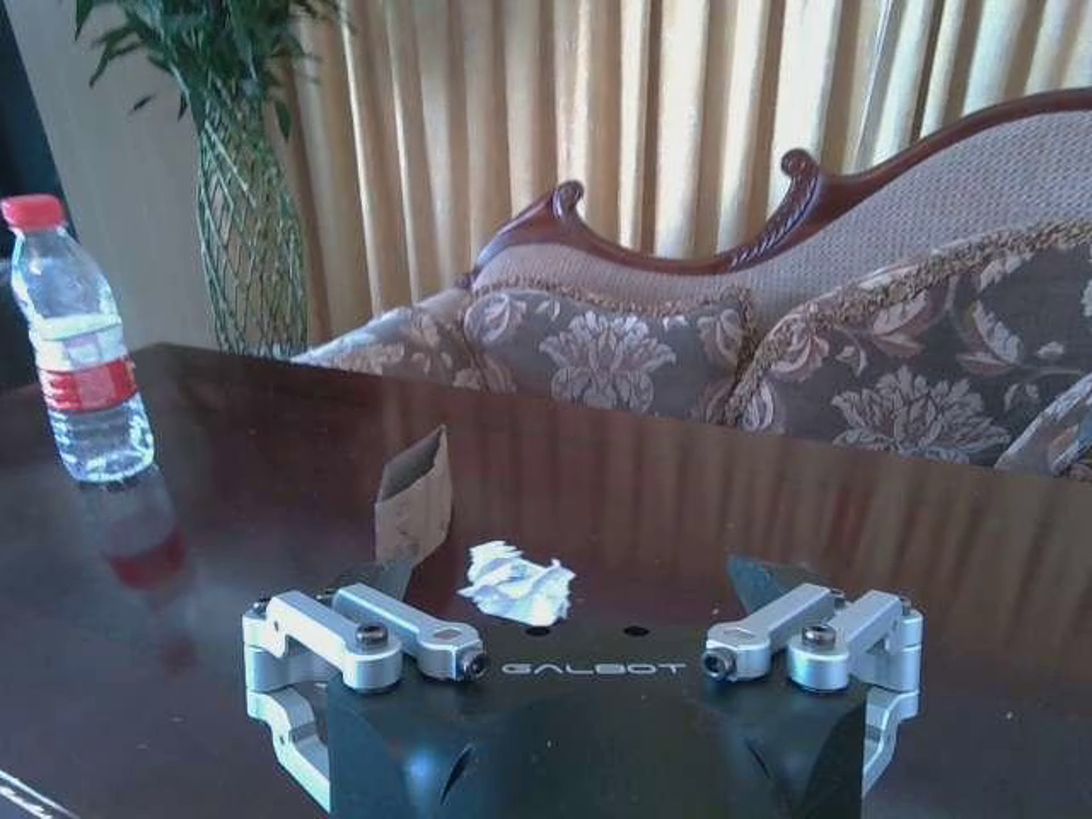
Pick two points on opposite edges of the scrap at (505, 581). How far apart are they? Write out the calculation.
Real size ~ 5.7 cm
Edges: (469, 569), (571, 603)
Size in the image = sqrt((571 - 469)**2 + (603 - 569)**2) = 108 px
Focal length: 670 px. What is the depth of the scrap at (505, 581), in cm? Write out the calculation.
Distance = focal length * real size / size in the image = 670 * 5.7 / 108 = 35.4 cm
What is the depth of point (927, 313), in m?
1.26
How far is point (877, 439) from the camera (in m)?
1.29
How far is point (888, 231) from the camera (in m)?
1.43
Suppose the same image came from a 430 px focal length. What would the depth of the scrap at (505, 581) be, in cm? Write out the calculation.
Distance = focal length * real size / size in the image = 430 * 5.7 / 108 = 22.7 cm
